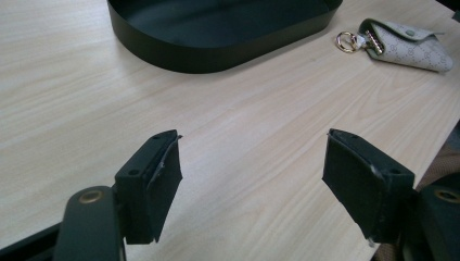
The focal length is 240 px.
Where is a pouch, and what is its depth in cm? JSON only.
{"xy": [412, 46], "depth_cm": 28.0}
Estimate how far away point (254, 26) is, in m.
0.270
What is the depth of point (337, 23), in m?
0.318
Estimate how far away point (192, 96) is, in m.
0.198
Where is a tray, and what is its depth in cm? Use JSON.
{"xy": [217, 51], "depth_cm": 19.7}
